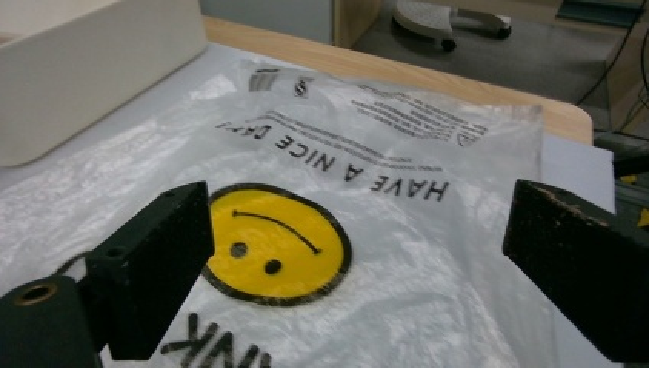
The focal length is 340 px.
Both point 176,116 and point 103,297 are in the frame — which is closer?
point 103,297

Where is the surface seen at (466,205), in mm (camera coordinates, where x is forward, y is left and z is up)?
(222, -95, -14)

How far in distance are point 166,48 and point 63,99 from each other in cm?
11.4

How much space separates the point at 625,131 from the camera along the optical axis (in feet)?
3.919

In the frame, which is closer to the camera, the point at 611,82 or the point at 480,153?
the point at 480,153

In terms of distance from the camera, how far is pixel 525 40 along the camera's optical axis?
5.519 feet

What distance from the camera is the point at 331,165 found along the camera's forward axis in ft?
0.877

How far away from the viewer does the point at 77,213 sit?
251 mm

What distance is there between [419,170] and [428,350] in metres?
0.120

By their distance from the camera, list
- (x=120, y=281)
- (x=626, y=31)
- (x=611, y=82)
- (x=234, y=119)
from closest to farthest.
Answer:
(x=120, y=281) → (x=234, y=119) → (x=626, y=31) → (x=611, y=82)

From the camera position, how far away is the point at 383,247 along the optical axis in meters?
0.228

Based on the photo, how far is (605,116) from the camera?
1283 millimetres

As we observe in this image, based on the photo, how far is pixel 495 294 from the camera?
207mm

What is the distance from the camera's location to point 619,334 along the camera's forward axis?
0.218 ft

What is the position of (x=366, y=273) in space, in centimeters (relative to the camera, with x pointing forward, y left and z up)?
(21.7, -2.7, -5.8)

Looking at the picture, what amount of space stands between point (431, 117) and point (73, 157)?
30.9 centimetres

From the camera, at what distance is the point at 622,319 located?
0.215 ft

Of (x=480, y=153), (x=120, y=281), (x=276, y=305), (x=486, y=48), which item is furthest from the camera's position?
(x=486, y=48)

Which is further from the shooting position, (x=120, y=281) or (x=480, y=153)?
(x=480, y=153)

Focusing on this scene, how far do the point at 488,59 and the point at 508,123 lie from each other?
1.563m

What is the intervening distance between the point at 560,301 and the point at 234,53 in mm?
420

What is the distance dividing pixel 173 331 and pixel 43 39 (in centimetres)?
23.8

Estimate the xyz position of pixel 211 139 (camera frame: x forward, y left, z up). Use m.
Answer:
(0.300, 0.102, 0.040)
